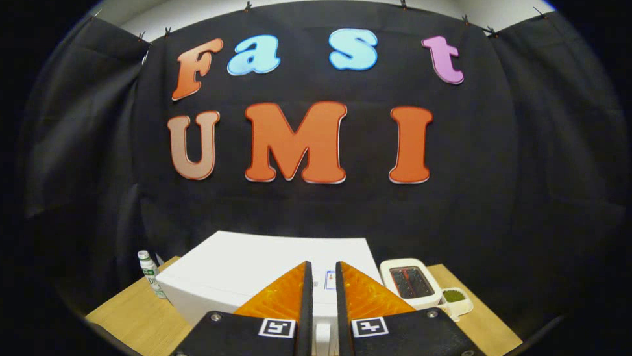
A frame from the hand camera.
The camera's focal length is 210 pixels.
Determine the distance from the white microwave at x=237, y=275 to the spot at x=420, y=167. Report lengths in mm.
629 mm
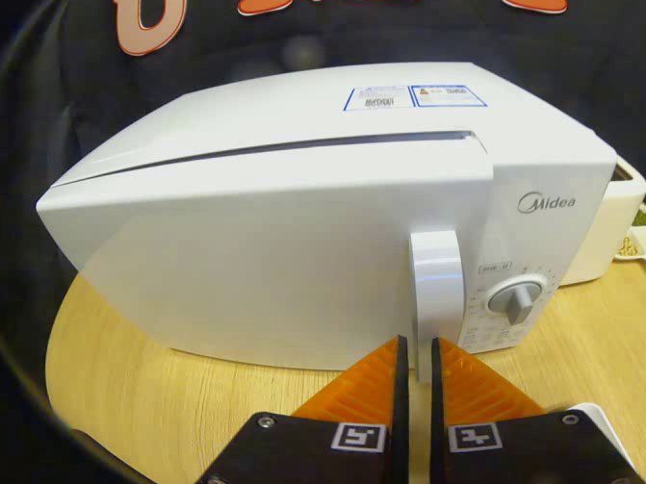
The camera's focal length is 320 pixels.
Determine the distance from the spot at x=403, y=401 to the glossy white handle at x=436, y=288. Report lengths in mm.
53 mm
